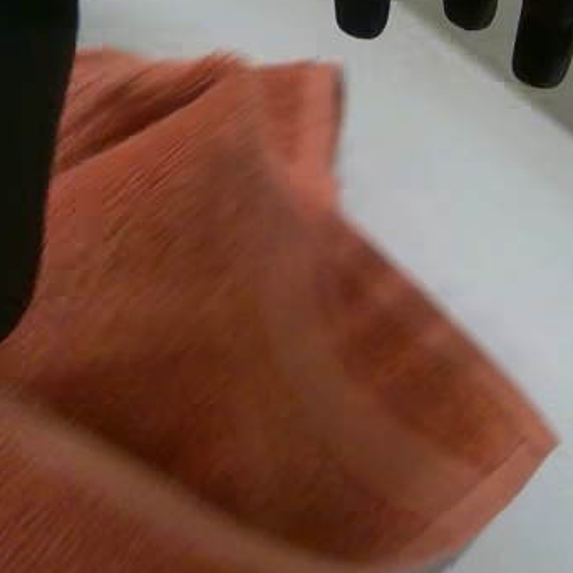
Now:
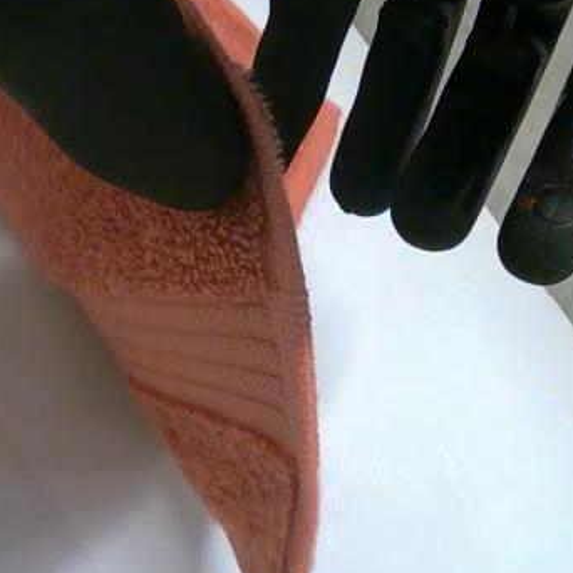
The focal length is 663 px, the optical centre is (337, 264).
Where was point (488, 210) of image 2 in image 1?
out of view
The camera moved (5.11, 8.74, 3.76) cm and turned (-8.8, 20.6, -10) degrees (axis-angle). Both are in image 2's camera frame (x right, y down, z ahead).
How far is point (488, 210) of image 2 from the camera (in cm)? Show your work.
Same point in image 1: out of view, so can't triangulate
Estimated depth: about 64.5 cm
